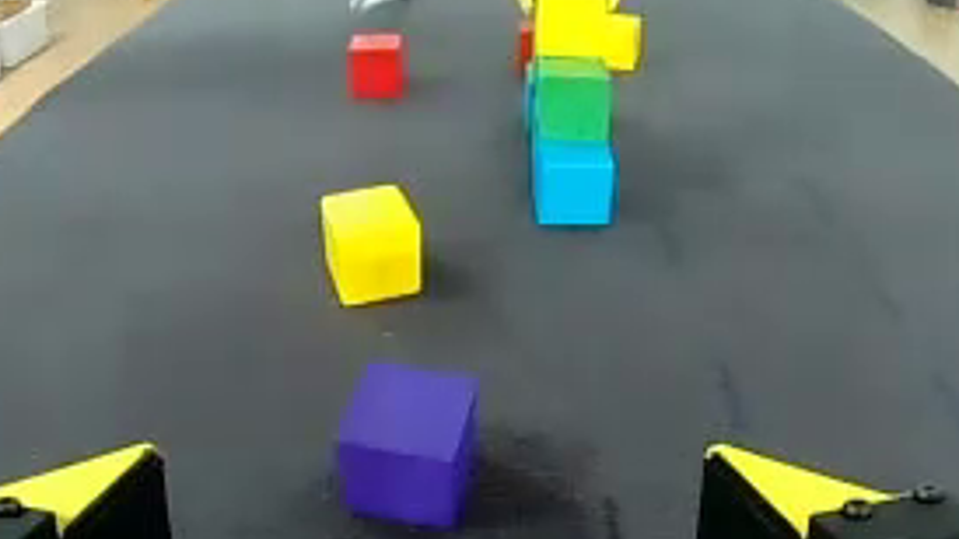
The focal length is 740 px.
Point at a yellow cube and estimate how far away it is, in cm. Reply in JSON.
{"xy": [372, 232], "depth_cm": 25.4}
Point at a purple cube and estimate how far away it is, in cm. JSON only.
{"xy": [411, 418], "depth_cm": 17.5}
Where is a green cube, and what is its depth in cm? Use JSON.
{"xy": [565, 85], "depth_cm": 30.1}
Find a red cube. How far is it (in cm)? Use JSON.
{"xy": [379, 50], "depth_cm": 42.7}
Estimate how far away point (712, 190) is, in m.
0.337
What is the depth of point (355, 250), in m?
0.254
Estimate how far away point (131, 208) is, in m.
0.326
